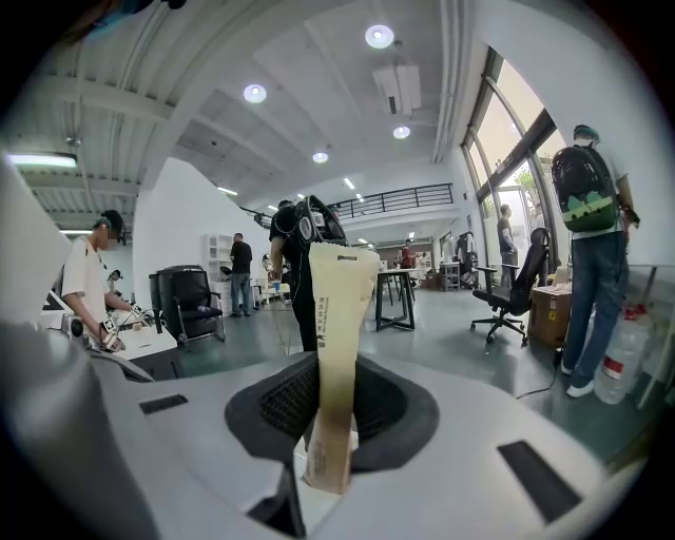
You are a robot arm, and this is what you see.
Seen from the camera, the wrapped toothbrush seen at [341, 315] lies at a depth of 9 cm.
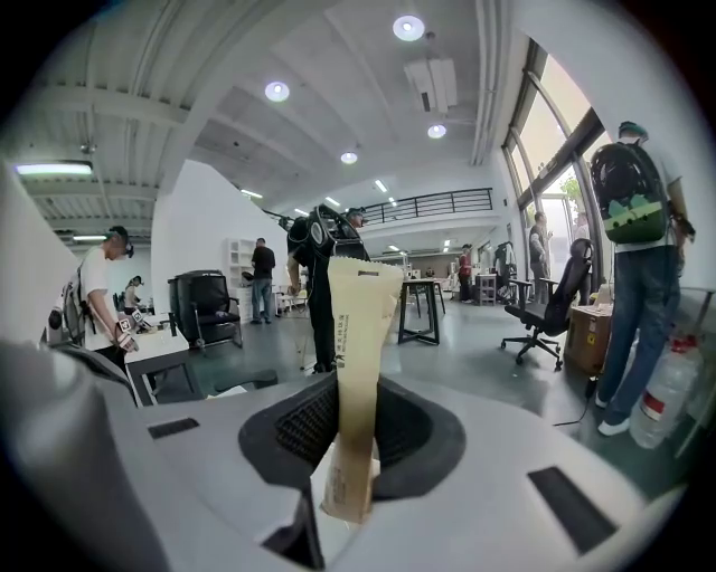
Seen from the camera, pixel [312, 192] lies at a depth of 703 cm.
